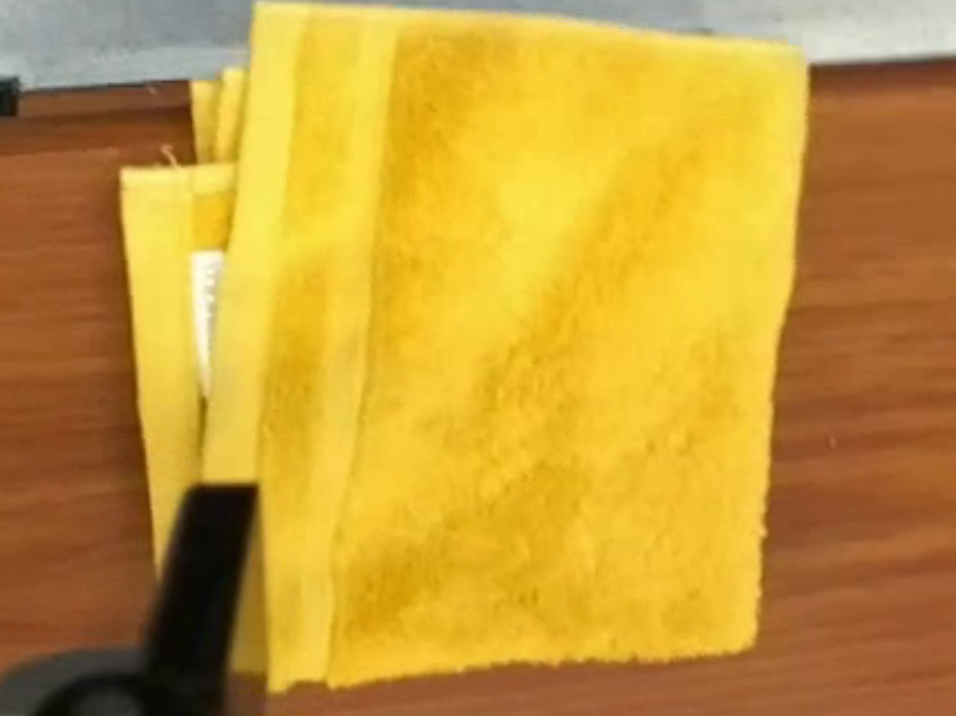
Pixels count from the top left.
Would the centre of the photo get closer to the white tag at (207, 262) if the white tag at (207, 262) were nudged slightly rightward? Yes.
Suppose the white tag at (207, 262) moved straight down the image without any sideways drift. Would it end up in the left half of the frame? Yes.
